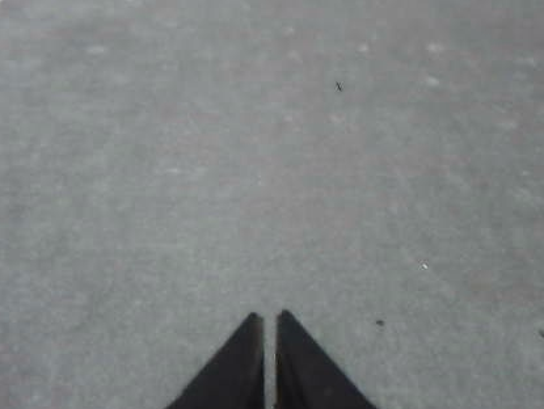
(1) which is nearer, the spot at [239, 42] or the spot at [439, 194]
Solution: The spot at [439, 194]
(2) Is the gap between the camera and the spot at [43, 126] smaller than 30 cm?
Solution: Nope
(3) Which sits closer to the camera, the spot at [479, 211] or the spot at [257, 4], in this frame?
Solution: The spot at [479, 211]
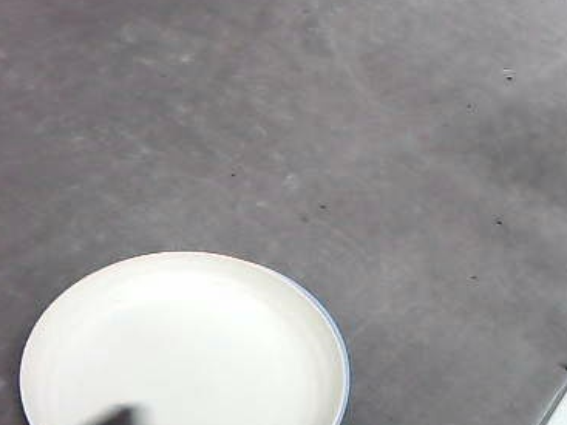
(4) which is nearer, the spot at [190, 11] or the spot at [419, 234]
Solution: The spot at [419, 234]
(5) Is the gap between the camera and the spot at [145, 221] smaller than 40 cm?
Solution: Nope
